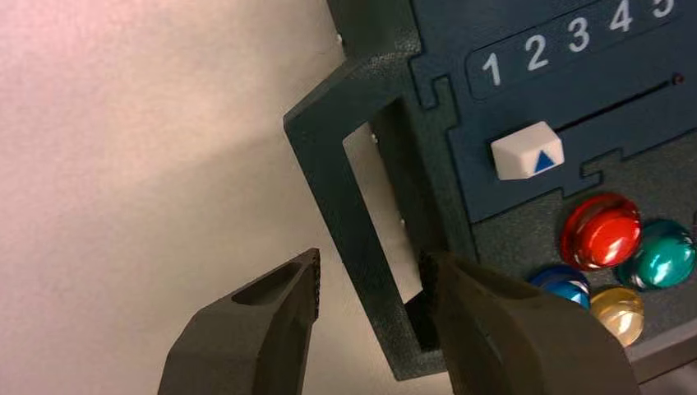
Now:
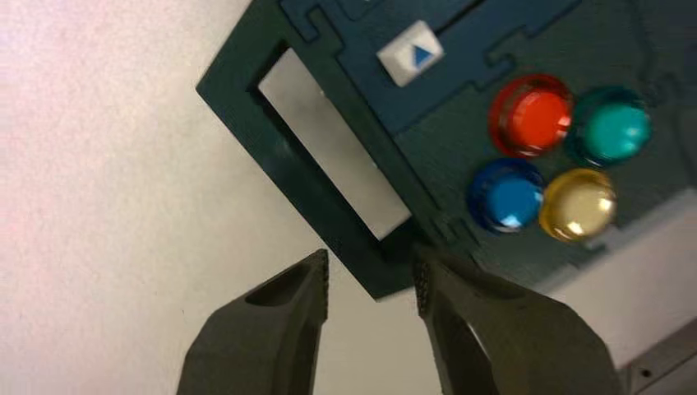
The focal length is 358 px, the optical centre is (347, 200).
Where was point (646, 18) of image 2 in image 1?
out of view
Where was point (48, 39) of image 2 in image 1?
out of view
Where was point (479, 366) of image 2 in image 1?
on the gripper
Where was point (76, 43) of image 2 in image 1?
out of view
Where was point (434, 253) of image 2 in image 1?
on the gripper
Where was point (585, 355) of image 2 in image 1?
on the gripper
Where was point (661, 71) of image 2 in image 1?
out of view
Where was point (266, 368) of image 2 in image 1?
on the gripper
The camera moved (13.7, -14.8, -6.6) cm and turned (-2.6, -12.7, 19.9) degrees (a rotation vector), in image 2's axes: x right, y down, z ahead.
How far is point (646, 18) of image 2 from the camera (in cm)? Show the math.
Same point in image 1: out of view, so can't triangulate
Estimated depth ≈ 12.8 cm
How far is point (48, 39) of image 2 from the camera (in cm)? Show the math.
Same point in image 1: out of view, so can't triangulate
Estimated depth ≈ 19.1 cm
